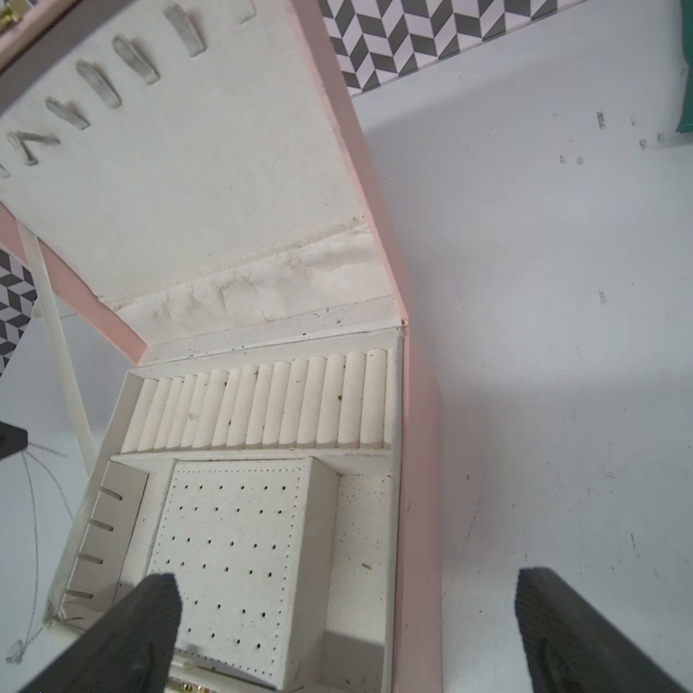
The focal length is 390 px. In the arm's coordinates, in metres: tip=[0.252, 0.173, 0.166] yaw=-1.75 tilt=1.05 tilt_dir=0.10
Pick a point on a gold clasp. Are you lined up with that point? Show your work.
Gold clasp: at (11, 20)
Where the gripper would land if it went straight down: (423, 589)
Offset right in the image ≈ -0.097 m
Offset up in the image ≈ 0.178 m
Image right, in the arm's axes = (cos(yaw), sin(yaw)) = (cos(-1.75), sin(-1.75)) = (-0.178, -0.984)
Image up, in the arm's axes = (-sin(yaw), cos(yaw)) = (0.984, -0.178)
Move = offset right × image right + offset up × image up = -0.097 × (-0.178, -0.984) + 0.178 × (0.984, -0.178) = (0.192, 0.064) m
New position = tip + move = (0.252, 0.173) + (0.192, 0.064) = (0.444, 0.237) m
Length of the move = √(0.192² + 0.064²) = 0.202 m
Lined up (within 0.02 m)? 0.202 ≥ 0.02, so no
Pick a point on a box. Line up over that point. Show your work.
Box: at (146, 140)
Where the gripper would land if it went straight down: (423, 589)
Offset right in the image ≈ -0.088 m
Offset up in the image ≈ 0.182 m
Image right, in the arm's axes = (cos(yaw), sin(yaw)) = (cos(-1.75), sin(-1.75)) = (-0.178, -0.984)
Image up, in the arm's axes = (-sin(yaw), cos(yaw)) = (0.984, -0.178)
Move = offset right × image right + offset up × image up = -0.088 × (-0.178, -0.984) + 0.182 × (0.984, -0.178) = (0.195, 0.054) m
New position = tip + move = (0.252, 0.173) + (0.195, 0.054) = (0.447, 0.227) m
Length of the move = √(0.195² + 0.054²) = 0.202 m
Lined up to begin with (within 0.02 m)? 0.202 ≥ 0.02, so no
